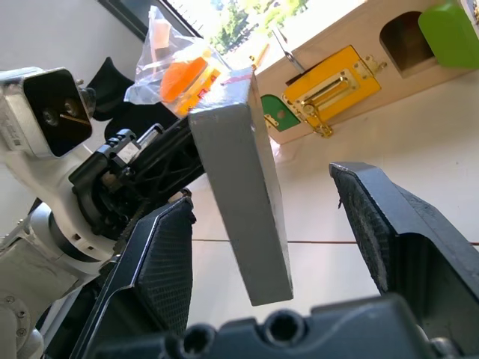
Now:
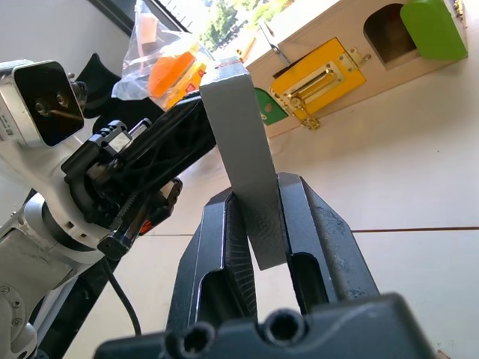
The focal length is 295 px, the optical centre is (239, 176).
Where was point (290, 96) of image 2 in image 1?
[303, 103]
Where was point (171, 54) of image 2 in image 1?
[183, 60]
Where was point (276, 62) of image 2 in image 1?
[289, 69]
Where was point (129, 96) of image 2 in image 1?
[141, 100]
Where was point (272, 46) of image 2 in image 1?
[286, 53]
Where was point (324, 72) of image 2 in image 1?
[338, 80]
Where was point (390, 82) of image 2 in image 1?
[406, 90]
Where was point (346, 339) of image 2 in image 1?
on the gripper
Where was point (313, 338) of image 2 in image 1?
on the gripper
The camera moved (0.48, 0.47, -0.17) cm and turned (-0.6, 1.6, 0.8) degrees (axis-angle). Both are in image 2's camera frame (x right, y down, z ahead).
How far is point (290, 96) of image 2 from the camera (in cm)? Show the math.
Same point in image 1: (303, 103)
Lens distortion: small
With the camera's turn undone = (303, 103) rotated by (0.6, -1.6, -0.8) degrees = (294, 99)
Shift in x = 294 − 290 = 4 px, too small to triangulate
Depth by eye ≈ 36.7 cm
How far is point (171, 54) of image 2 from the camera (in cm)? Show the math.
Same point in image 1: (183, 60)
Lens distortion: small
With the camera's turn undone = (183, 60) rotated by (0.6, -1.6, -0.8) degrees = (173, 57)
Shift in y = 57 − 54 = 3 px, too small to triangulate
Depth by eye ≈ 54.5 cm
